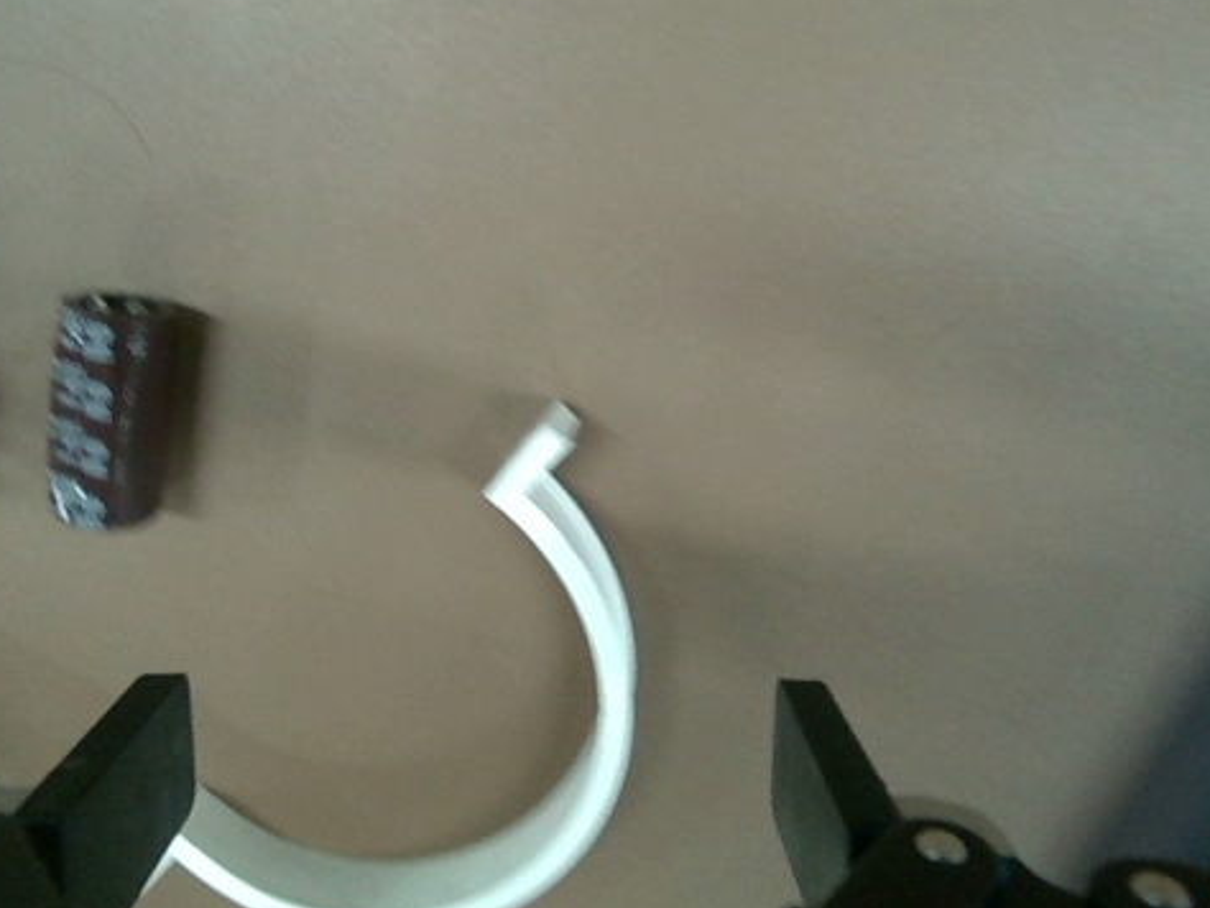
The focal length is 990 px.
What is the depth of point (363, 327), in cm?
27.6
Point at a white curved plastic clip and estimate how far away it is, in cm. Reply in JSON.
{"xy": [307, 888], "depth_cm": 29.9}
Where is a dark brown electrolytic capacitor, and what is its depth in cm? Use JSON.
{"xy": [118, 340], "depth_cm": 25.6}
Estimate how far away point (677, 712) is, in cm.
29.0
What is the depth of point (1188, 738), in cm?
27.3
